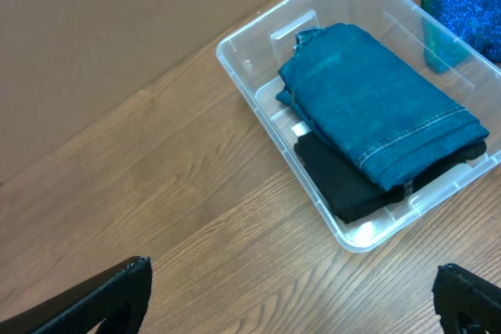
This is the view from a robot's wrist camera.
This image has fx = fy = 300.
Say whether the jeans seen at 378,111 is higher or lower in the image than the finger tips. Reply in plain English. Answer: The jeans seen at 378,111 is higher in the image.
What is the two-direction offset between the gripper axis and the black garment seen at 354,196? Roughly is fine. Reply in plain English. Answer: The in-plane displacement from the gripper axis to the black garment seen at 354,196 amounts to 3 in to the right and 6 in down.
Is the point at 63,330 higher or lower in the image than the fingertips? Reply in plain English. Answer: The point at 63,330 is lower in the image.
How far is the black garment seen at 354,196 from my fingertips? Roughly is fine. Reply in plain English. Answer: Straight-line range from the fingertips to the black garment seen at 354,196: 13 in.
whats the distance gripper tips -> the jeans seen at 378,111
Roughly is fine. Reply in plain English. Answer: From the fingertips, the distance to the jeans seen at 378,111 comes to 14 in.
